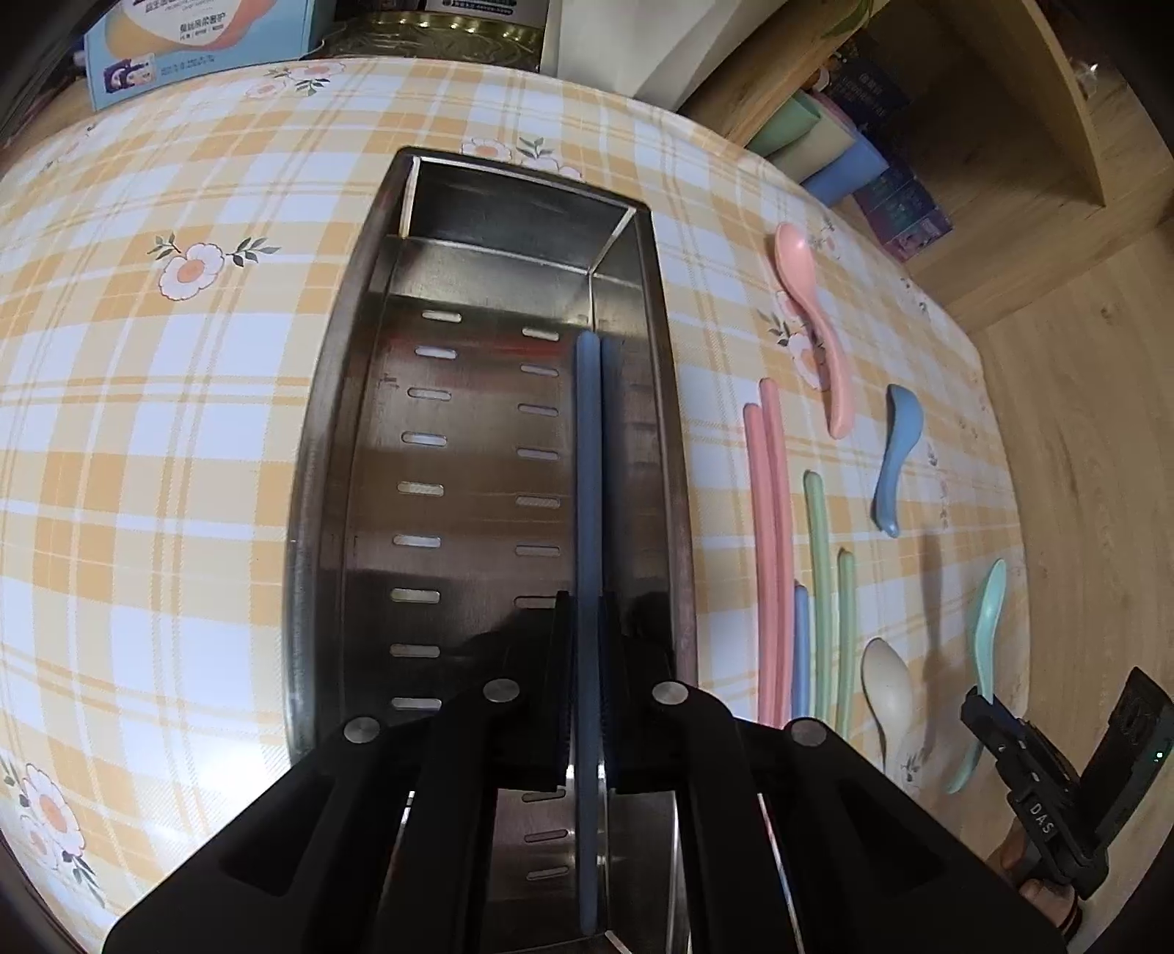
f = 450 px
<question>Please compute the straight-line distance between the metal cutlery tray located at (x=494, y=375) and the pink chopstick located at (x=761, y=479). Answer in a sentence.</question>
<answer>I'd say 12 centimeters.</answer>
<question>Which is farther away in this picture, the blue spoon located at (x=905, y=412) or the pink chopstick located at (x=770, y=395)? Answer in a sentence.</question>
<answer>The blue spoon sits farther back.</answer>
